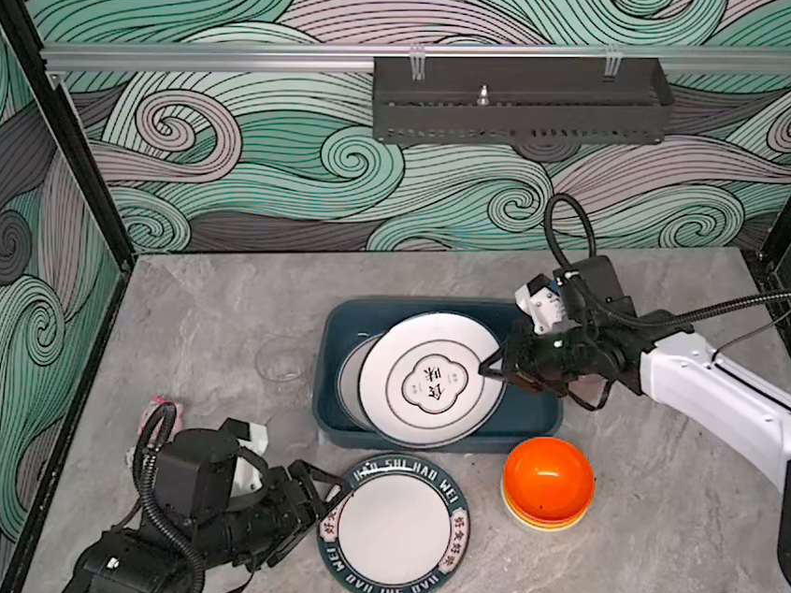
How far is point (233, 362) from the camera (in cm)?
109.9
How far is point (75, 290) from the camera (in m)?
1.126
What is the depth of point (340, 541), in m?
0.884
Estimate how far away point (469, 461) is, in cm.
98.0
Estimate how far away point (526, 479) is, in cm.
87.0
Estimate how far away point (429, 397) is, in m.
0.883
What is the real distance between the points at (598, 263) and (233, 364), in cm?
63.1
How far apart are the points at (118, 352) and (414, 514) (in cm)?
56.0
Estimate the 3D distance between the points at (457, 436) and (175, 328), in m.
0.568
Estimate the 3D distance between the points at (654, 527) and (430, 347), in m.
0.389
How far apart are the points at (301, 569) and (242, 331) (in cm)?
42.2
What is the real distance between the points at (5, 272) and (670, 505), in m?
0.972
